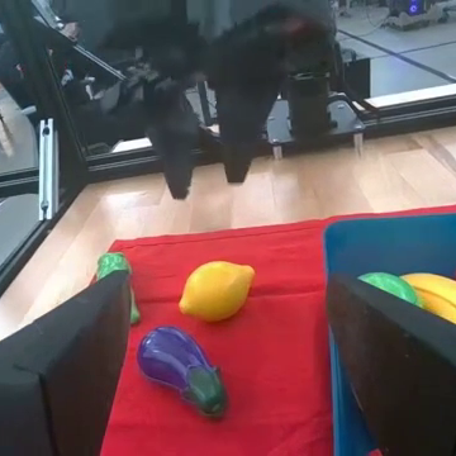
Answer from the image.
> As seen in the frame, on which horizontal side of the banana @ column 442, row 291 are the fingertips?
left
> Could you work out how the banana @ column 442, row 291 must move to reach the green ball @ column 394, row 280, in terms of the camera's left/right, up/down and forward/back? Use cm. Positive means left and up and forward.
+3.0, +0.7, -0.1
